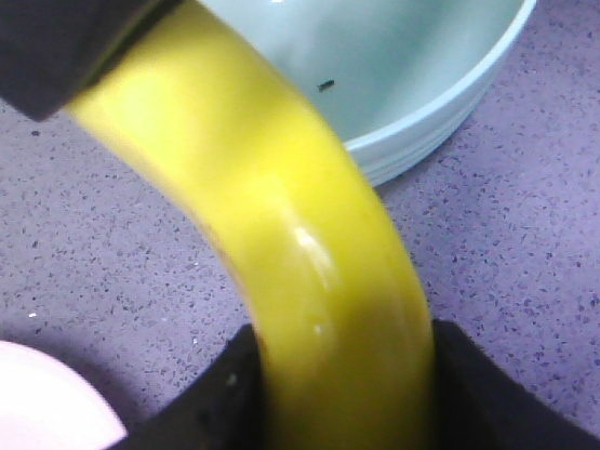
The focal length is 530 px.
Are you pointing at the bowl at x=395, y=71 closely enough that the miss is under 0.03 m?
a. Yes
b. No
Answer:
b
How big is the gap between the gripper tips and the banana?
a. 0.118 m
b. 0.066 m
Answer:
b
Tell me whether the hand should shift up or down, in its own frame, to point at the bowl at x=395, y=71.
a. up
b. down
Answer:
a
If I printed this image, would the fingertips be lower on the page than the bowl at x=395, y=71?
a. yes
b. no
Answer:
a
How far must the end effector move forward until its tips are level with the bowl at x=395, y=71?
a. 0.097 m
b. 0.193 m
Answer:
b
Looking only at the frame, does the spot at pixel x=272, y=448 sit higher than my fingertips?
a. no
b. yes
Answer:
a
